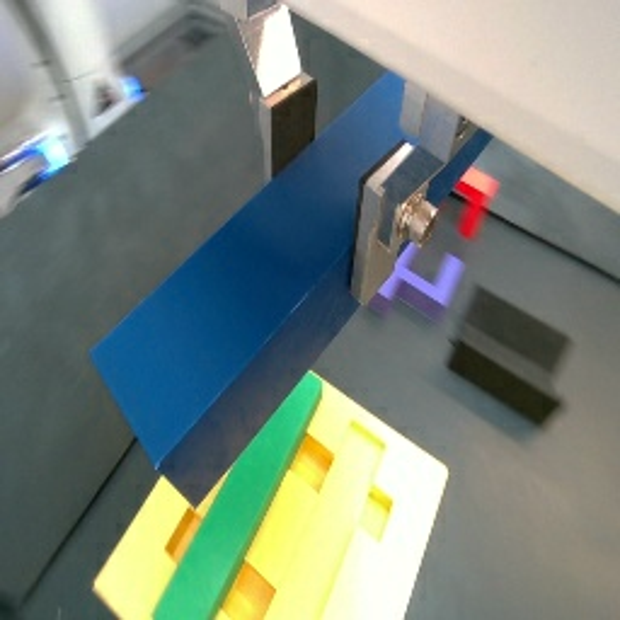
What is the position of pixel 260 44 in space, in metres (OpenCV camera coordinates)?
(-0.015, -0.070, 0.130)

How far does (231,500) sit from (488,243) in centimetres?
46.3

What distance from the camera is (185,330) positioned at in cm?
12.6

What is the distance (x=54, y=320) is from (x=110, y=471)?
0.430 ft

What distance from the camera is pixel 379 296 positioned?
492mm

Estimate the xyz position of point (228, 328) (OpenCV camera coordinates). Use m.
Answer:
(-0.025, 0.004, 0.127)

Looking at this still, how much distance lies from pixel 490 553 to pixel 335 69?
1.936 feet

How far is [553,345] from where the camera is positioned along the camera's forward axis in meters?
0.459

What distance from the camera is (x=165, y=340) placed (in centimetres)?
12.4

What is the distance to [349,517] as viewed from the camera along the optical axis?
347 millimetres

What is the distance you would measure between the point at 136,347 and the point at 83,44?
21.15 inches

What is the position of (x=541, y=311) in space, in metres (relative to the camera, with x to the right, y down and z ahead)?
(0.326, -0.002, 0.514)

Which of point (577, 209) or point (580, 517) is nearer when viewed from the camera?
point (580, 517)

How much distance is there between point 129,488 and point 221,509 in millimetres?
146

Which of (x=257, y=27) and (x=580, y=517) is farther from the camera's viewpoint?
(x=580, y=517)

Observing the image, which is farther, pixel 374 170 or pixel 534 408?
pixel 534 408

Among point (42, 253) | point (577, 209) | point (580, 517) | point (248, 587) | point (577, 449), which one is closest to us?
point (248, 587)

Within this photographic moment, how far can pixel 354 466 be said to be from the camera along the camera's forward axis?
1.207ft

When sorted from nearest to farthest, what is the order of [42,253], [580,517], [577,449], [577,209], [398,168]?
[398,168]
[42,253]
[580,517]
[577,449]
[577,209]

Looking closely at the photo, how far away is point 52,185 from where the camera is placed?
37.7cm

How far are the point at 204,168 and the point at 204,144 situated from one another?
0.024m

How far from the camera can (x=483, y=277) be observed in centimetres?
53.9

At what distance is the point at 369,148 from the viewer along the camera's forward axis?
16.6 centimetres
